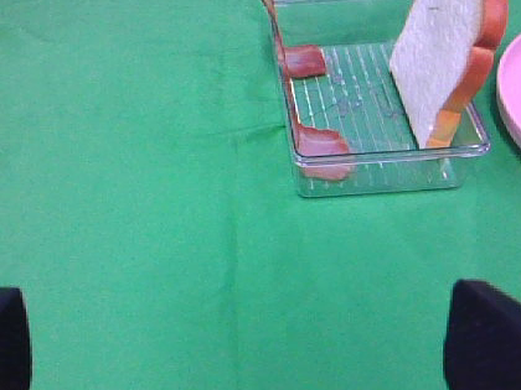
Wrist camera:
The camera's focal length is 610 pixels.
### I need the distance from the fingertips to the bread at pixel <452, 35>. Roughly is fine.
Around 359 millimetres

